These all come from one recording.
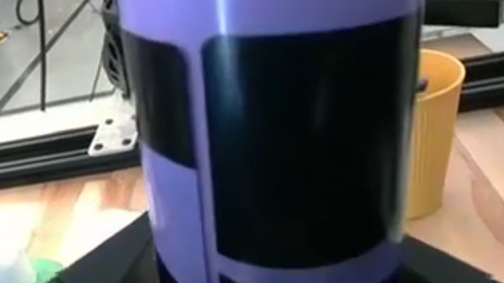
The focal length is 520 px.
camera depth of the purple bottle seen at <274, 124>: 49 millimeters.
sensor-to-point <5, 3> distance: 4765 millimeters.
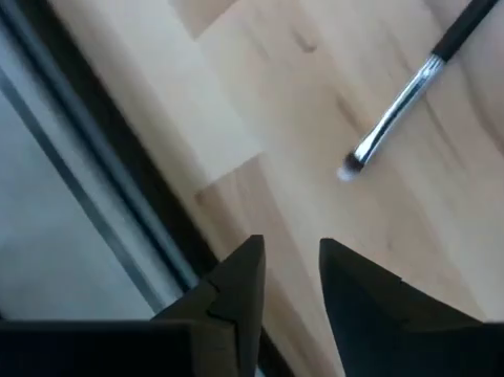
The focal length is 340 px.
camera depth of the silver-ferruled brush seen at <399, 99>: 117 millimeters.
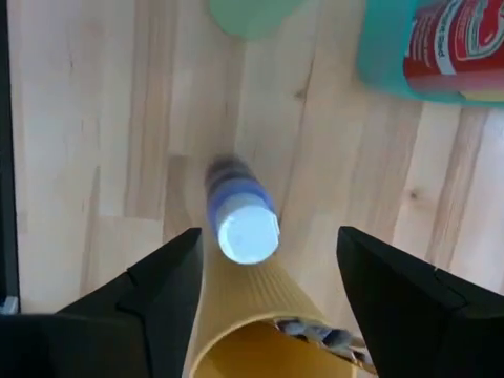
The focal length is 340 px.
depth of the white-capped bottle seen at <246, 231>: 145 millimeters.
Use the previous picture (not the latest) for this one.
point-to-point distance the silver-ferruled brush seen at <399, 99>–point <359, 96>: 14 millimeters.
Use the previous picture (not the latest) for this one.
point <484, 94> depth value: 109 millimeters.
